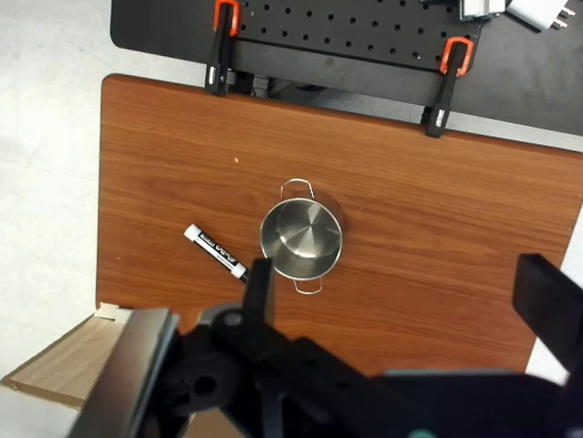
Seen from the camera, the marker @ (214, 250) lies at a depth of 58.1 cm.
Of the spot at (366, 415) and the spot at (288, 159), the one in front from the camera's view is the spot at (366, 415).
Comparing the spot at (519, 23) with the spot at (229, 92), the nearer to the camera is the spot at (519, 23).
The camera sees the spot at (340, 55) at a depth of 51.3 cm.
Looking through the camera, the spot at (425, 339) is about 57.4 cm away.
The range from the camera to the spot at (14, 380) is 52.0 cm.
